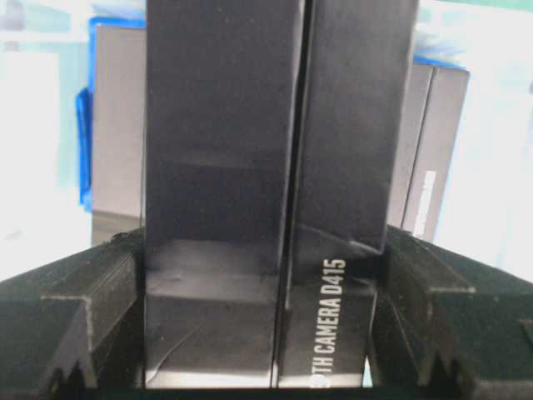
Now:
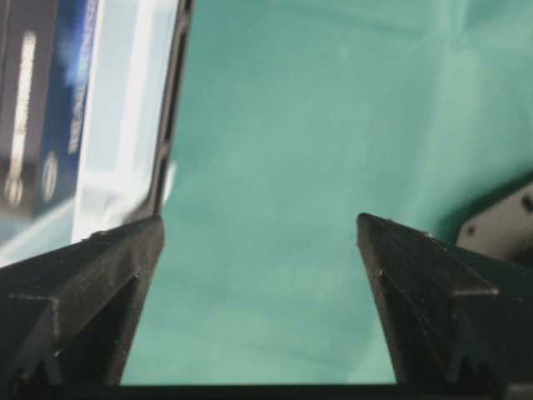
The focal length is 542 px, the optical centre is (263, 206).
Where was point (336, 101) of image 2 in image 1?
out of view
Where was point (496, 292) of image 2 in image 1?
on the gripper
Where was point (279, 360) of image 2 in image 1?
hidden
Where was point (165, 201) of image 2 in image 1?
hidden
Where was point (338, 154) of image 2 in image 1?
out of view
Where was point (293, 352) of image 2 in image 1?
out of view
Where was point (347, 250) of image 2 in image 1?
out of view
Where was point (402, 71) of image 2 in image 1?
out of view
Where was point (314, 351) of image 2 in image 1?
out of view
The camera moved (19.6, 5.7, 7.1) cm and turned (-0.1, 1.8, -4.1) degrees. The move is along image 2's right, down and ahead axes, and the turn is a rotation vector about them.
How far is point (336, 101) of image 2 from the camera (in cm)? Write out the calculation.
In image 1: out of view, so can't triangulate
Depth ≈ 36.1 cm
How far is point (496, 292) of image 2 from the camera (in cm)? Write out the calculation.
In image 1: it moves with the camera, so can't triangulate
Depth ≈ 9.2 cm
